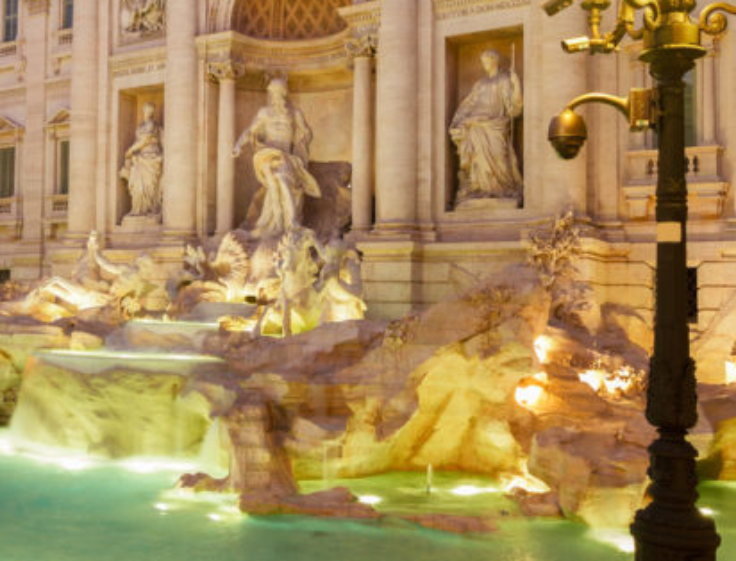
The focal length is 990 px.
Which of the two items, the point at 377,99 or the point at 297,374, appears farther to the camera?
the point at 377,99

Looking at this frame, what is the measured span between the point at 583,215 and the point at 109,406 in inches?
350

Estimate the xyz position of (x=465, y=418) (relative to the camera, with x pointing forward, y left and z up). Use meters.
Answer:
(15.00, -1.26, -1.88)

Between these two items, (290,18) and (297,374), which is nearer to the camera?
(297,374)

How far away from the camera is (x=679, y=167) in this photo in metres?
5.32

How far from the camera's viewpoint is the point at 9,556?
9.77 meters

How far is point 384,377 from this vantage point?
1489 cm

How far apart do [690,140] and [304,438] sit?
9.23m

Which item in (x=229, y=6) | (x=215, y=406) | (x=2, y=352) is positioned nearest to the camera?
(x=215, y=406)

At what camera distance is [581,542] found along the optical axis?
11597 mm

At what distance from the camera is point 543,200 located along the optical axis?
19245 mm

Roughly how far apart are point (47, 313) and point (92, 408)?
15.4ft

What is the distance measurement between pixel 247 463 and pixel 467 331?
3818 millimetres

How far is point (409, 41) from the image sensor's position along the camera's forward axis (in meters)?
20.4

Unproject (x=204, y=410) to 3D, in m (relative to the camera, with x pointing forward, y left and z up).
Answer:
(14.60, 2.40, -1.85)

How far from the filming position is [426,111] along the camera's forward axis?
20.6 metres

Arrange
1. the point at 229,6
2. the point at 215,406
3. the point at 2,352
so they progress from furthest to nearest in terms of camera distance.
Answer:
the point at 229,6, the point at 2,352, the point at 215,406

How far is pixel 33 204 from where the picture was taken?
2679 centimetres

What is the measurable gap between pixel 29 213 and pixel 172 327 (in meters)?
11.2

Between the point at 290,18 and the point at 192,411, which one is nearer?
the point at 192,411

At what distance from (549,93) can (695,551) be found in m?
15.0

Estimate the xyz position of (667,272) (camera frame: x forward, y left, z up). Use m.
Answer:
(5.35, -1.43, 0.07)

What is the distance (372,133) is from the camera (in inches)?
831
